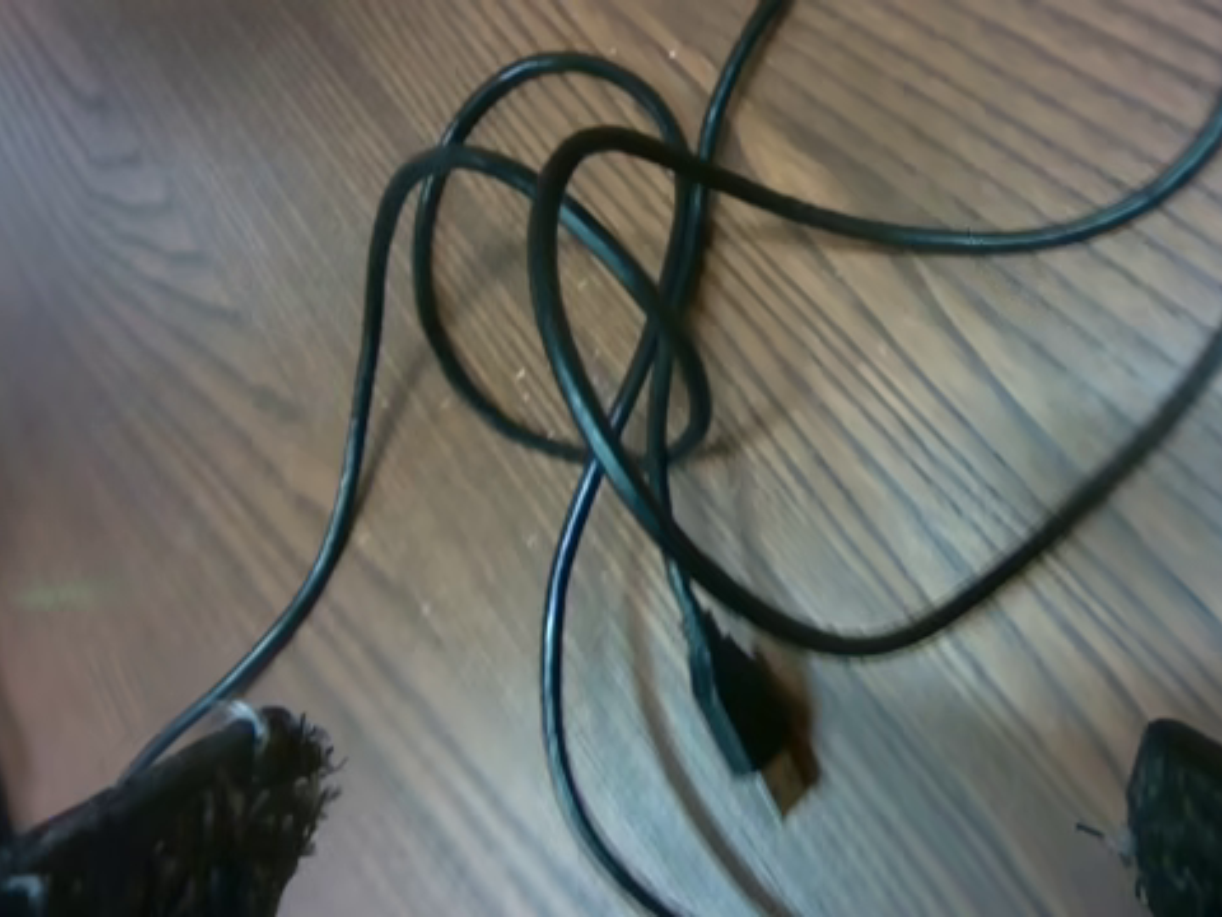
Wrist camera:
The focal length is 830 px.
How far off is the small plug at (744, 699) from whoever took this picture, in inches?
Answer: 7.3 in
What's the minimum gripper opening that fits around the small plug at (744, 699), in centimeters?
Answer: 2.0 cm
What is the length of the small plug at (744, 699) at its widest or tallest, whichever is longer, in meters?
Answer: 0.046 m
